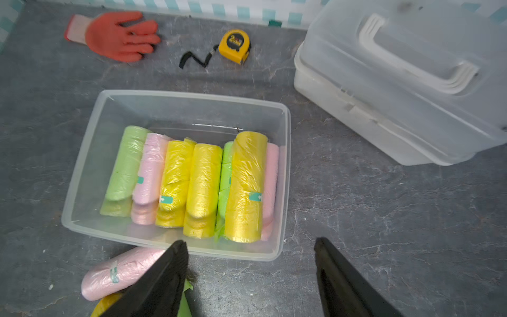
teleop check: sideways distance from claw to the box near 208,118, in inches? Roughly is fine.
My estimate is 3 inches to the left.
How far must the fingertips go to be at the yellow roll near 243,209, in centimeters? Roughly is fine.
About 13 centimeters from the yellow roll near 243,209.
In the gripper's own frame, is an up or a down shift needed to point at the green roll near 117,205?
In the gripper frame, the vertical direction toward the green roll near 117,205 is down.
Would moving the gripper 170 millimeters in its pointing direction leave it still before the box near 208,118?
yes
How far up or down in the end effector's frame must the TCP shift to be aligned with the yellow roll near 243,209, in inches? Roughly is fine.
The TCP, moving up or down in the end effector's frame to center on the yellow roll near 243,209, needs to go 3 inches down.
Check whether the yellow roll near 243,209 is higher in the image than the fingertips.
Yes.
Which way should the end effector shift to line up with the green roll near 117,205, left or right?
I'm going with left.
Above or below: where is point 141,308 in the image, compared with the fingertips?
In the image, point 141,308 is below the fingertips.
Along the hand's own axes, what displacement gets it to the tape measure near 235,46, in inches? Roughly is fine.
Shift 1 inch to the left, 4 inches up and 14 inches forward.
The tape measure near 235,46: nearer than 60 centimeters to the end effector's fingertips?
yes
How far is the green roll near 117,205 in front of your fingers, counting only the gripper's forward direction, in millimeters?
Roughly 153 millimeters ahead of the tips.
